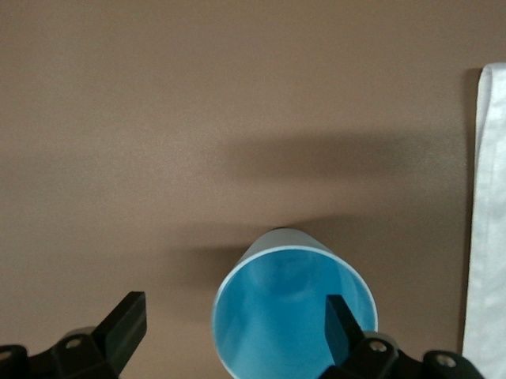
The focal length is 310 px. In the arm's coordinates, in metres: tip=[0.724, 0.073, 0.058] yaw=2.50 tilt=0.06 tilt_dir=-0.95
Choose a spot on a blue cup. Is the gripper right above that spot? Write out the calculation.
Blue cup: at (267, 323)
Going straight down, the gripper lands at: (242, 285)
Error right in the image ≈ 0.015 m
Error up in the image ≈ -0.024 m
Image right, in the arm's axes = (cos(yaw), sin(yaw)) = (cos(2.50), sin(2.50)) = (-0.801, 0.598)
Image up, in the arm's axes = (-sin(yaw), cos(yaw)) = (-0.598, -0.801)
Move = error right × image right + error up × image up = 0.015 × (-0.801, 0.598) + (-0.024) × (-0.598, -0.801) = (0.002, 0.028) m
Target = tip + move = (0.724, 0.073) + (0.002, 0.028) = (0.726, 0.101) m
Length of the move = √(0.002² + 0.028²) = 0.028 m
Lined up (within 0.02 m)? 0.028 ≥ 0.02, so no
